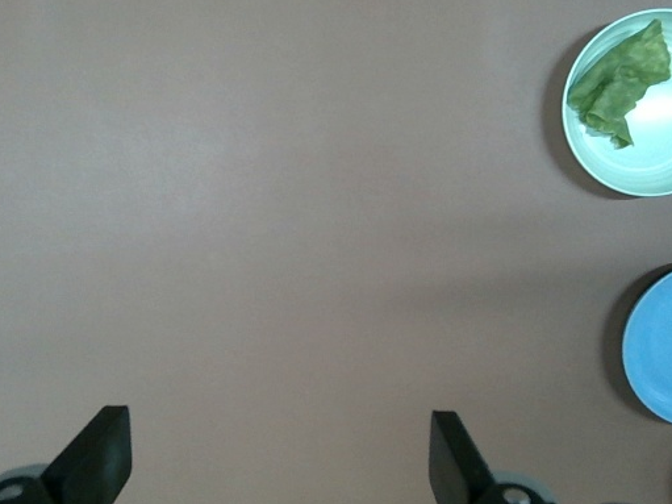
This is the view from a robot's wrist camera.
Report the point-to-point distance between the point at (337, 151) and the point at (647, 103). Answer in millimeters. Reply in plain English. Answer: The real-world distance between the point at (337, 151) and the point at (647, 103) is approximately 355 mm.
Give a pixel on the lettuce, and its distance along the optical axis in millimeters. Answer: (621, 82), 573 mm
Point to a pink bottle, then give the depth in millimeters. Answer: I can't answer that: there isn't a pink bottle in the photo.
